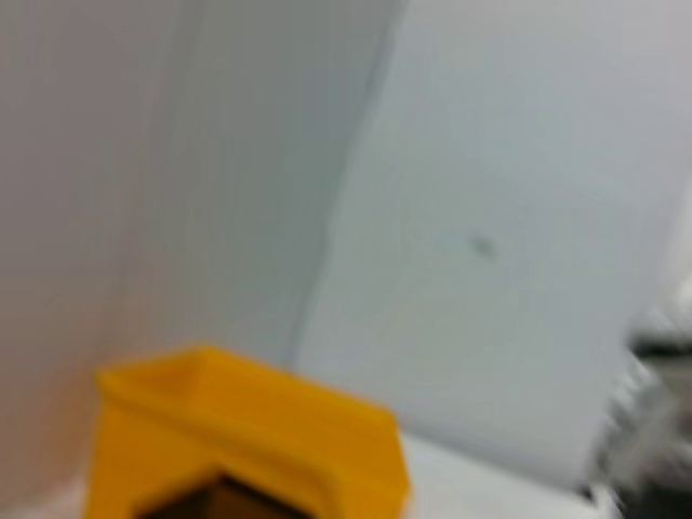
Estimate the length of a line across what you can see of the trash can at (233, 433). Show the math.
True size ≈ 22.5 cm
Edges: (95, 433), (397, 433)
Apparent size = 397 - 95 = 302 px
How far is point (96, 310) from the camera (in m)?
0.494
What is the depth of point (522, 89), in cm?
79.2
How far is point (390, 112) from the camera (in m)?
0.839
